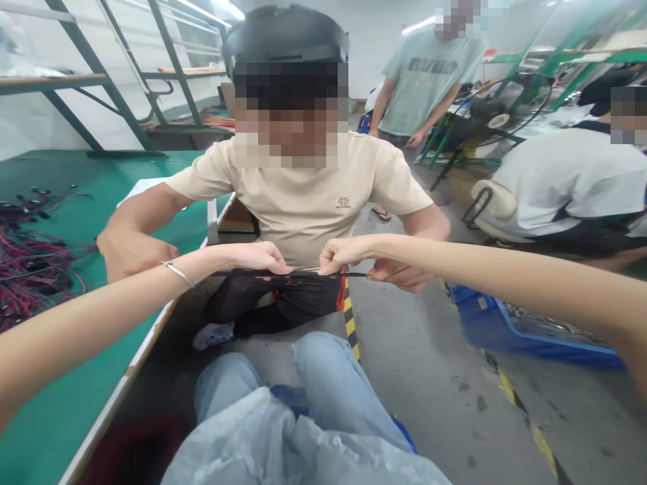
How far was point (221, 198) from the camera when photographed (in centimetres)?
73.8

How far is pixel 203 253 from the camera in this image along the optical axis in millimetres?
224

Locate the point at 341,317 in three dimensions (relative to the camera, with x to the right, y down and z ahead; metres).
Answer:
(0.097, 0.583, 1.260)

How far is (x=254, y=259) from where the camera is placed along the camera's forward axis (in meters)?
0.259

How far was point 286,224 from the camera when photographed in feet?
1.918

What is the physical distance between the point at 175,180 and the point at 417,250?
55.6 centimetres

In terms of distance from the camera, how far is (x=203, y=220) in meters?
0.690

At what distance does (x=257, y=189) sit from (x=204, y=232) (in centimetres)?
27.7

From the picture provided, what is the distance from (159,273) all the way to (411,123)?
186.7 centimetres

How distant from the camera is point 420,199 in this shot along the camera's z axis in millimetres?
563

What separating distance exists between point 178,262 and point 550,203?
1499mm

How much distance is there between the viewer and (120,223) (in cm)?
29.8

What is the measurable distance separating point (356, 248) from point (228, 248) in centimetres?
16.6

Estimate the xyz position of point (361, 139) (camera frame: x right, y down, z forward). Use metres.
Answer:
(0.088, -0.330, 0.507)

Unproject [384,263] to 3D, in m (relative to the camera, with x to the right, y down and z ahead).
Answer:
(0.091, 0.043, 0.332)

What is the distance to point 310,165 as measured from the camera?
513mm

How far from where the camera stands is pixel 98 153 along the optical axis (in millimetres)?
982
